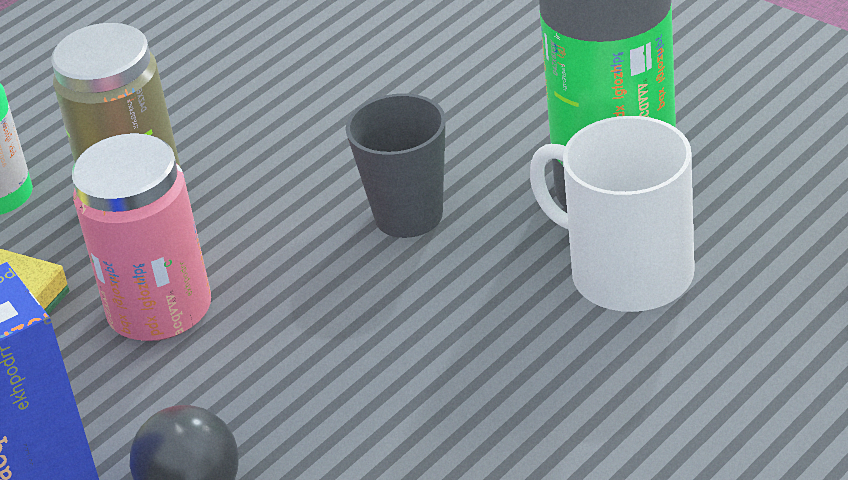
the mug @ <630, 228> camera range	1.3 meters
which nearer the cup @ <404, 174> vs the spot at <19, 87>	the cup @ <404, 174>
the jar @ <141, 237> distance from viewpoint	1.3 meters
